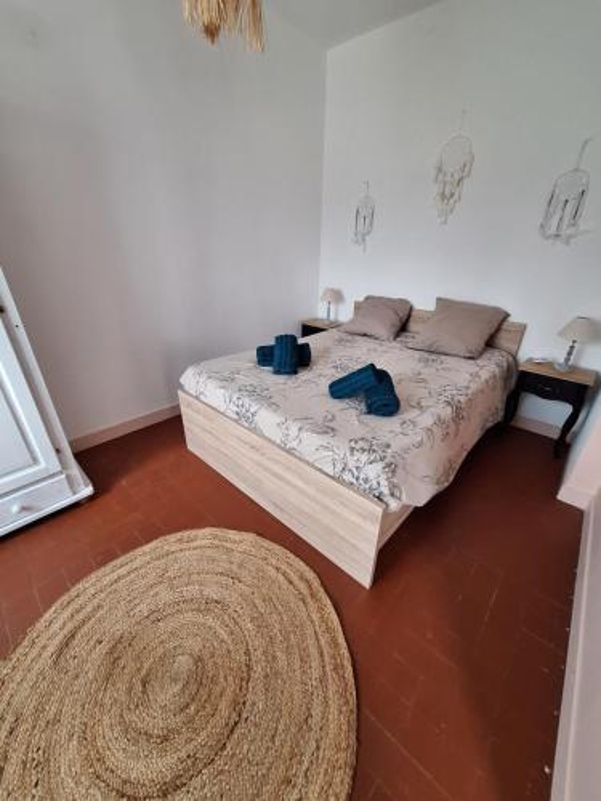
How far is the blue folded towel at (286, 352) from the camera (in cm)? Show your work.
Endpoints: (285, 334), (285, 375)
True size ~ 24.6 cm
Apparent size = 375 - 334 = 41 px
Focal length ~ 330 px
Distance from the camera = focal length * true size / apparent size = 330 * 24.6 / 41 = 198.0 cm
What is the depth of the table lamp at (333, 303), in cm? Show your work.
Endpoints: (331, 287), (331, 320)
True size ~ 33.8 cm
Apparent size = 320 - 287 = 33 px
Distance from the camera = focal length * true size / apparent size = 330 * 33.8 / 33 = 338.0 cm
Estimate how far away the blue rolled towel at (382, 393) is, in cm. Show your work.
Endpoints: (381, 369), (381, 417)
True size ~ 22.4 cm
Apparent size = 417 - 369 = 48 px
Distance from the camera = focal length * true size / apparent size = 330 * 22.4 / 48 = 154.0 cm
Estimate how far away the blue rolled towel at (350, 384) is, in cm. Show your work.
Endpoints: (329, 396), (377, 373)
True size ~ 26.3 cm
Apparent size = sqrt((377 - 329)**2 + (396 - 373)**2) = 53 px
Distance from the camera = focal length * true size / apparent size = 330 * 26.3 / 53 = 163.8 cm
